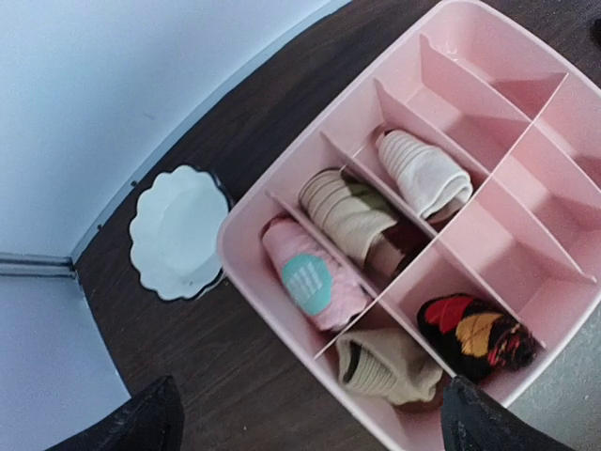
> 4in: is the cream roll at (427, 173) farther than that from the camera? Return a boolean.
true
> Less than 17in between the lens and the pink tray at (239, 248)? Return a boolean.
true
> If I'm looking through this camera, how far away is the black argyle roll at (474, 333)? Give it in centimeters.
18.8cm
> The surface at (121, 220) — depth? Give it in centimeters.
38.2cm
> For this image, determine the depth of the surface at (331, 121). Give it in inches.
8.9in
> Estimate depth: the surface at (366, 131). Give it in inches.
10.8in
